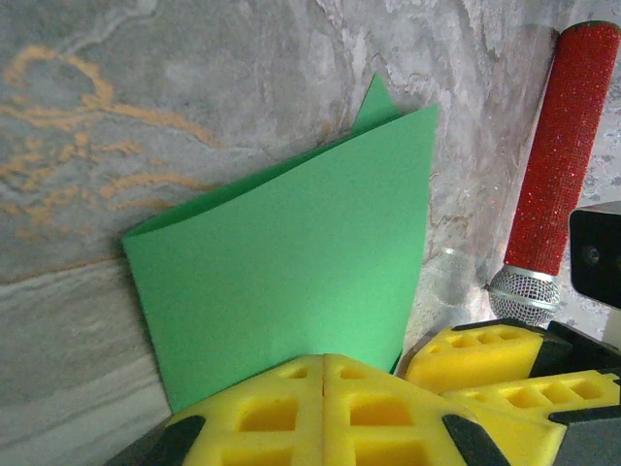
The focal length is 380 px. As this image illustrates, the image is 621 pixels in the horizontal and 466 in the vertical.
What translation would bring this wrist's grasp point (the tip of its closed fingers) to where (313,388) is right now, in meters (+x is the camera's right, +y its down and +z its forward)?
(-0.002, -0.005, -0.020)

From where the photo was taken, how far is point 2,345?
0.04m

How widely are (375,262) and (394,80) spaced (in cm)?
4.8

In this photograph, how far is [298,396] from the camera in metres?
0.07

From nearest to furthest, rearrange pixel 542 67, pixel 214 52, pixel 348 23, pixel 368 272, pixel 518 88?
1. pixel 214 52
2. pixel 348 23
3. pixel 368 272
4. pixel 518 88
5. pixel 542 67

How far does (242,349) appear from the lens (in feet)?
0.23

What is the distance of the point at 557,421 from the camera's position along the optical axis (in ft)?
0.38

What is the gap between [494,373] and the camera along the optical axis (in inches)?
6.55

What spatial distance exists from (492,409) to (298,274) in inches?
3.62

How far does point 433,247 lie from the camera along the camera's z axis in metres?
0.16

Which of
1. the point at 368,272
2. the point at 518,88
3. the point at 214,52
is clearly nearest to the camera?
the point at 214,52

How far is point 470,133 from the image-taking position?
0.16m

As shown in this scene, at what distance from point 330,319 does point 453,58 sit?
0.318ft

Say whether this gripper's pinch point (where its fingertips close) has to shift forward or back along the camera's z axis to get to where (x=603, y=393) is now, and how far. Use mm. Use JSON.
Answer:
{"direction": "forward", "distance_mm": 35}

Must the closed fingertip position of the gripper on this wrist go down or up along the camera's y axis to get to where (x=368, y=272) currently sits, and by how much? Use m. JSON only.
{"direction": "up", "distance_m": 0.025}

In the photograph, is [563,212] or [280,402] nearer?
[280,402]

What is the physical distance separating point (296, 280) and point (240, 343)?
0.056 feet

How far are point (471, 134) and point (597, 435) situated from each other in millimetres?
118

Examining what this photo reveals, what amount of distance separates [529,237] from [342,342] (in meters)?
0.24

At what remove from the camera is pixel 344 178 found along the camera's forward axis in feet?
0.28

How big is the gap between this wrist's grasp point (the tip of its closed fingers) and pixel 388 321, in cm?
4.2

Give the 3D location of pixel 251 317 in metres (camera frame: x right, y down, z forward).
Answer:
(-0.012, 0.016, 0.071)

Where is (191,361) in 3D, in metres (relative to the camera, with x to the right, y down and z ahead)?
(-0.021, 0.021, 0.063)

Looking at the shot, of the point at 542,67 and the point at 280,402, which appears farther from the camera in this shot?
the point at 542,67

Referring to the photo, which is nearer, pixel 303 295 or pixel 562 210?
pixel 303 295

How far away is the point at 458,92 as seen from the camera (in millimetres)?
139

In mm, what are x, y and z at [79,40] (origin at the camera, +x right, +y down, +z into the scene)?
(-25, -21, 40)
